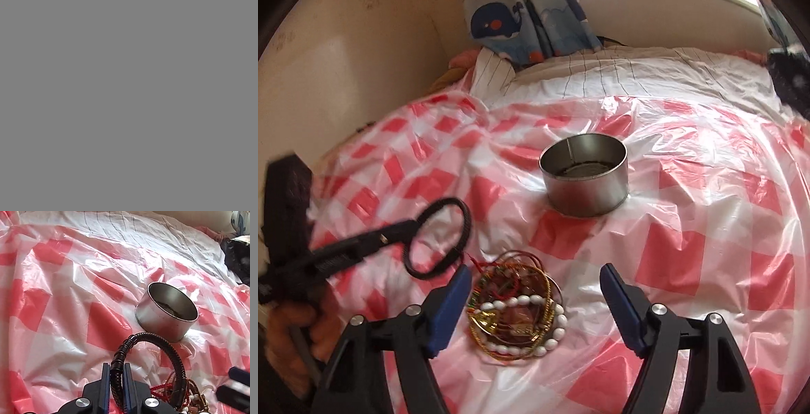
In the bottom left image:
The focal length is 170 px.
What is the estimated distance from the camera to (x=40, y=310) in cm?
18.6

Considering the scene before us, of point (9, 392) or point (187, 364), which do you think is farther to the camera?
point (187, 364)

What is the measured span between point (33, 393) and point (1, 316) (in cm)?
10.0

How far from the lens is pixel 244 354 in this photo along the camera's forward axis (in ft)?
1.02

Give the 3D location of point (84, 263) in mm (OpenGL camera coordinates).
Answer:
(-72, 91, -304)

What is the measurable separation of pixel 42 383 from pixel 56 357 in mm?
31

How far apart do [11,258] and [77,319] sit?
0.18 metres

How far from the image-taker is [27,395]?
122 mm

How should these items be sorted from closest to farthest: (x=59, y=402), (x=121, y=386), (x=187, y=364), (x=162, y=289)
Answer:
(x=121, y=386), (x=59, y=402), (x=187, y=364), (x=162, y=289)

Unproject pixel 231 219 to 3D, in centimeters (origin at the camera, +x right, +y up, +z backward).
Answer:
(87.5, 76.6, -107.3)

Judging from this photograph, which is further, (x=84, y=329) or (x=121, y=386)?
(x=84, y=329)

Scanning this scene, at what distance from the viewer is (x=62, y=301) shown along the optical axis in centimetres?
20.2

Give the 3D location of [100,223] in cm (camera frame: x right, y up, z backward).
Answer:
(-8.6, 34.0, -59.4)

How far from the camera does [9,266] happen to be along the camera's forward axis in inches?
8.79

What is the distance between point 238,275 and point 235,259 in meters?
0.09

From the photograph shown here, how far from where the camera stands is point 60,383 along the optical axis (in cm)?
14.9

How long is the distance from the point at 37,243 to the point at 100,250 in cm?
15.9

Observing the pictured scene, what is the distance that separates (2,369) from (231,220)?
1.60 metres

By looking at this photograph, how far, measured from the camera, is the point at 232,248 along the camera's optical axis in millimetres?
770

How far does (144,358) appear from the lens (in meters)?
0.20

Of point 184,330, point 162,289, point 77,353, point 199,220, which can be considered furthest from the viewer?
point 199,220

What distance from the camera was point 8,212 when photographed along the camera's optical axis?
331 millimetres

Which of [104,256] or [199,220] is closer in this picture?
[104,256]
